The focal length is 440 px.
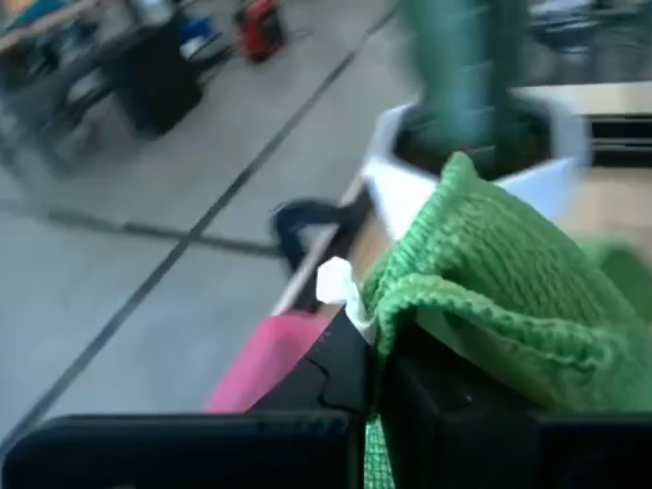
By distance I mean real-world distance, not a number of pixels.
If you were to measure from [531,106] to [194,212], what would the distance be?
2.283 meters

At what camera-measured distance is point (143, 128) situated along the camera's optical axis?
3.233 meters

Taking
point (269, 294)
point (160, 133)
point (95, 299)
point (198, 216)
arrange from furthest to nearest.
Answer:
1. point (160, 133)
2. point (198, 216)
3. point (95, 299)
4. point (269, 294)

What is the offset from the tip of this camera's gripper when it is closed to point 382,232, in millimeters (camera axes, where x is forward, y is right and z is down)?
(347, 46, -32)

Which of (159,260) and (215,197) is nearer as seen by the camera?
(159,260)

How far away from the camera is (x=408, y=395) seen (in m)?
0.071

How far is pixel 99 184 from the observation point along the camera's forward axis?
3.005 metres

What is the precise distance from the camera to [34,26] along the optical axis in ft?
9.605

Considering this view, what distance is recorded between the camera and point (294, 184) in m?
2.378

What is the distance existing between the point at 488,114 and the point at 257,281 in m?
1.704

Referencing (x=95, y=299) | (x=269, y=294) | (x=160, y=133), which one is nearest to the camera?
(x=269, y=294)

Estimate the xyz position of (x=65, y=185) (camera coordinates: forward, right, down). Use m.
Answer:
(3.130, -1.838, -0.417)

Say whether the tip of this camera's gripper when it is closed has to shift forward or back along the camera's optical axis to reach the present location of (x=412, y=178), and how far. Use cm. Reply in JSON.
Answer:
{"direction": "forward", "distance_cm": 18.1}

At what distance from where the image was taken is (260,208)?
2.309 meters

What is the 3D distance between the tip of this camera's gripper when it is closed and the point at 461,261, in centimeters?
2.9

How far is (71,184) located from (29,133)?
16.27 inches

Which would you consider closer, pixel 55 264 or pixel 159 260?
pixel 159 260

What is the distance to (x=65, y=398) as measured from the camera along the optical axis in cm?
170.0

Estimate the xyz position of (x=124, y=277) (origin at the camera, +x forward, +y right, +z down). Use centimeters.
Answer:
(217.3, -99.1, 16.4)

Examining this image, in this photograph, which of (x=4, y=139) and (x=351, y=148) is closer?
(x=351, y=148)

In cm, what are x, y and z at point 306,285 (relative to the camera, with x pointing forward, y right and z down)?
(42.3, -1.9, 4.0)

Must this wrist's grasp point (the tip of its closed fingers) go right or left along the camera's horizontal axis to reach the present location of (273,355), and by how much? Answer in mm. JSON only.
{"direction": "left", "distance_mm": 52}

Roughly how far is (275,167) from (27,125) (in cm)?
181.5

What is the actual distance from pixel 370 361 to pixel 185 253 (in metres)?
2.242

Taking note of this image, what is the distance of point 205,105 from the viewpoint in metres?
3.570

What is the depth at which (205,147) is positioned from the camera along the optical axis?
2.995m

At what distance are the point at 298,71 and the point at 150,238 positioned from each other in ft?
6.377
